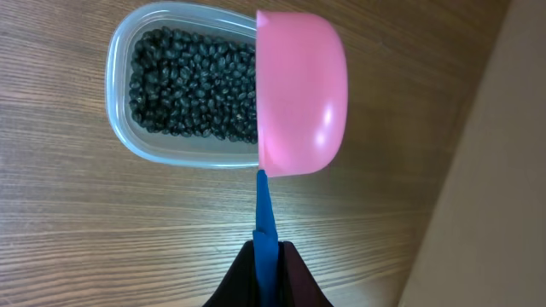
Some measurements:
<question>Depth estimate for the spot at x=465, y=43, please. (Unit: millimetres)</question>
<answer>Around 438 mm.</answer>
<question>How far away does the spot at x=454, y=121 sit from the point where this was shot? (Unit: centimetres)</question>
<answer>It's about 49 cm away.</answer>
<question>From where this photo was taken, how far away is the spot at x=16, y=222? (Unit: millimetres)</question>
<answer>Its depth is about 246 mm.</answer>
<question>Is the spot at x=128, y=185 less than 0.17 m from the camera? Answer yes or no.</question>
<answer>No</answer>
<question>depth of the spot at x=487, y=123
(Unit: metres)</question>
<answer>I'd say 0.48 m.</answer>
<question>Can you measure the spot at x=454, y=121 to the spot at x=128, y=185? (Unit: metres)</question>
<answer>Somewhere around 0.52 m.</answer>
